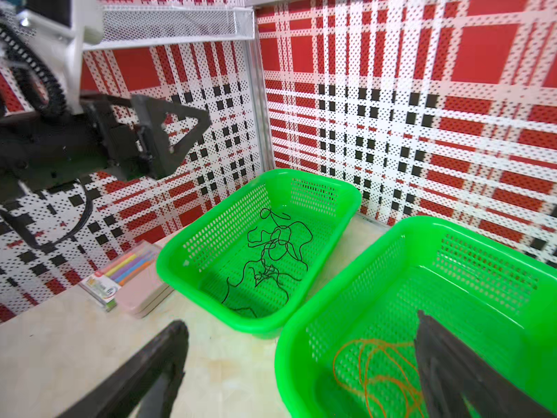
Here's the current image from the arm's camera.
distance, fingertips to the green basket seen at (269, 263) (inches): 15.9
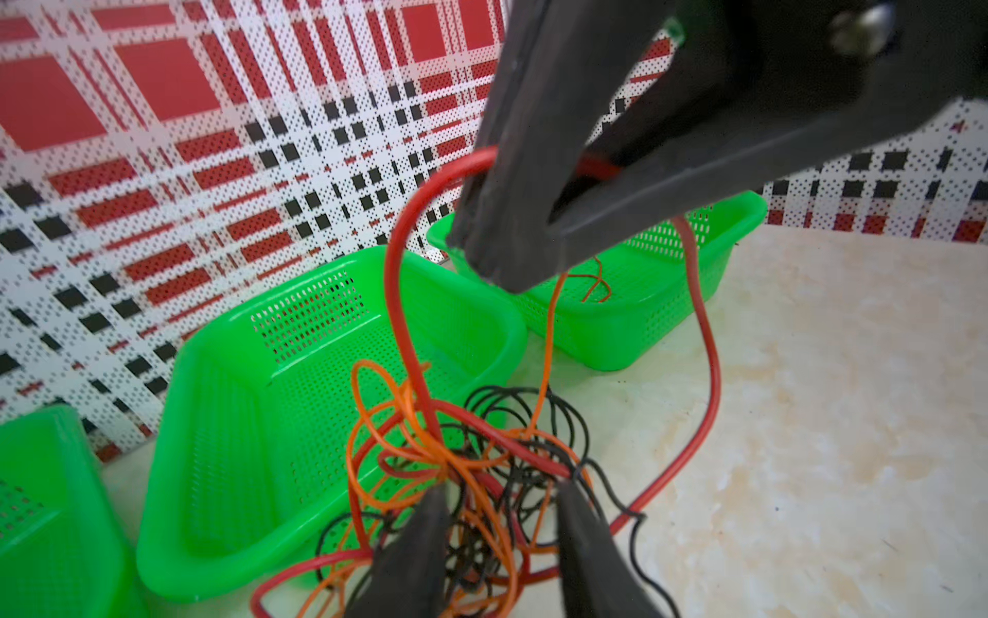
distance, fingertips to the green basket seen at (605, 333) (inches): 8.7
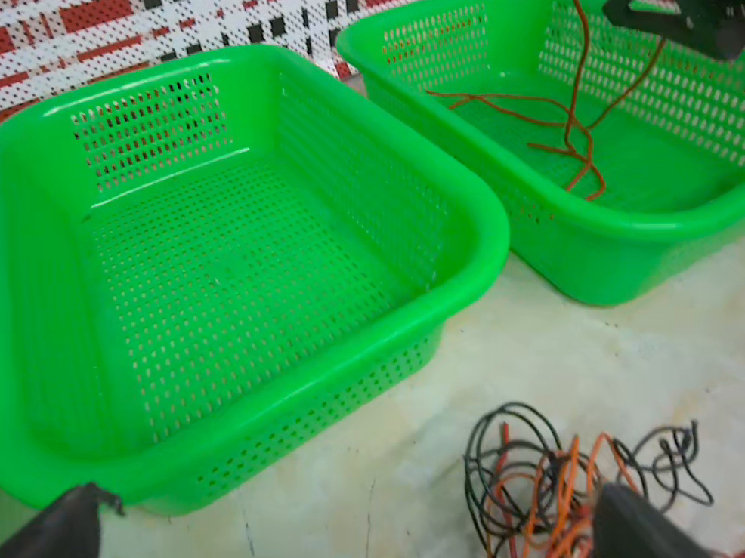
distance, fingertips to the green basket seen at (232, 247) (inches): 13.3
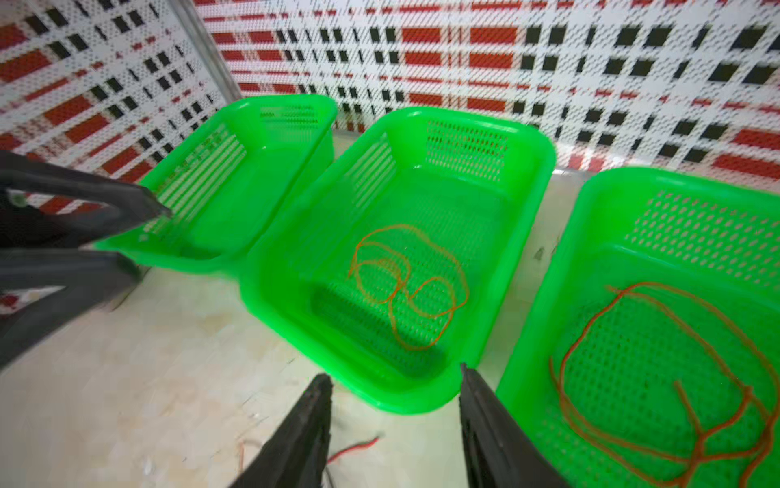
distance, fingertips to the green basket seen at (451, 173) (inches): 16.5
